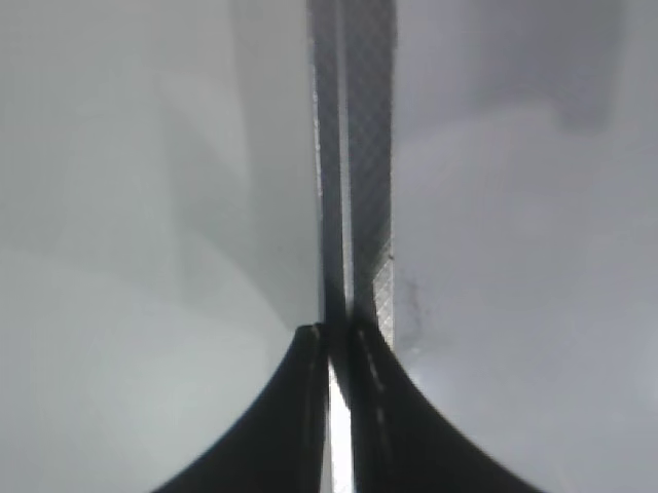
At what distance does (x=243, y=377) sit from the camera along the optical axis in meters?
0.144

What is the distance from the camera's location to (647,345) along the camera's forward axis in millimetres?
139

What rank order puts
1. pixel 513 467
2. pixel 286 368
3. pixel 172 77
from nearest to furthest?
pixel 286 368 < pixel 172 77 < pixel 513 467

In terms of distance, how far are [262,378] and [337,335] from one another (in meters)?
0.028

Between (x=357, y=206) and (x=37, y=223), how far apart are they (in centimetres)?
8.1

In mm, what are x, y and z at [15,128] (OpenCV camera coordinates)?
(-74, -24, 121)

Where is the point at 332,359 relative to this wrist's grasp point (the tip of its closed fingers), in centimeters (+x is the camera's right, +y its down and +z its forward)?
(-0.1, 0.3, 1.4)

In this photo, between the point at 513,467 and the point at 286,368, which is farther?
the point at 513,467

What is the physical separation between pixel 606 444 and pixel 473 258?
0.075 metres

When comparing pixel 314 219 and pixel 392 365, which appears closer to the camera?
pixel 392 365

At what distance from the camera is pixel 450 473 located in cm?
6.4

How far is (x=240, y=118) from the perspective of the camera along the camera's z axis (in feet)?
0.392

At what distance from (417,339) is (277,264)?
4.2cm

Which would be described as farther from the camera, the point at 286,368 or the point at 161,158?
the point at 161,158

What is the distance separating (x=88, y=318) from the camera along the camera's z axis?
138 mm

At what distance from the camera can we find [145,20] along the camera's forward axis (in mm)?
114

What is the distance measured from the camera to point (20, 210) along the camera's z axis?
0.127 metres

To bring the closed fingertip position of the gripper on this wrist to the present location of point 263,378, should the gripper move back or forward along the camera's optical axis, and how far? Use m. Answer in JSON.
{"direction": "forward", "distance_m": 0.024}

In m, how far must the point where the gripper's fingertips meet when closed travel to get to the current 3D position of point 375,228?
0.033

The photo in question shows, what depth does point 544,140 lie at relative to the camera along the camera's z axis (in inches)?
4.66

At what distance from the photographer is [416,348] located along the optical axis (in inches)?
5.33

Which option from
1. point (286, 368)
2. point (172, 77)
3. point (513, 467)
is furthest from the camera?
point (513, 467)

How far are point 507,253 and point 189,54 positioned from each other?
0.090 metres

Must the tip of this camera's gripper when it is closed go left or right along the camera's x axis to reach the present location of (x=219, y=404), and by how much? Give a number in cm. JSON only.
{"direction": "left", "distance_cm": 3.4}

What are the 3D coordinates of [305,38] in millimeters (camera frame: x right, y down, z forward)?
(-5, -41, 108)

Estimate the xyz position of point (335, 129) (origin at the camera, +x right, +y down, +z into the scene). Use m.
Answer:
(0.001, -0.022, 0.113)

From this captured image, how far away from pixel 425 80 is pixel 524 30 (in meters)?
0.023
